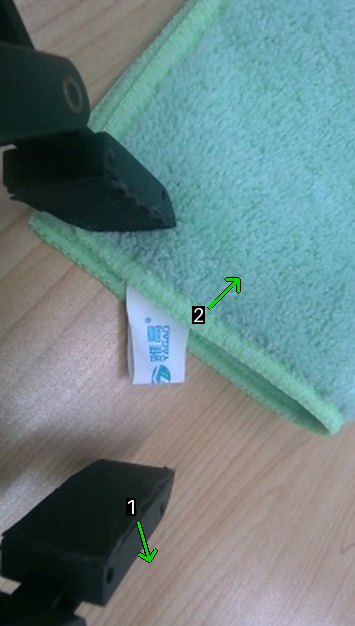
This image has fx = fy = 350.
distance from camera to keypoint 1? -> 0.112 metres.
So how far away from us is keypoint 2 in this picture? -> 0.097 metres.
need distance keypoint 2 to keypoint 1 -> 0.094 metres.
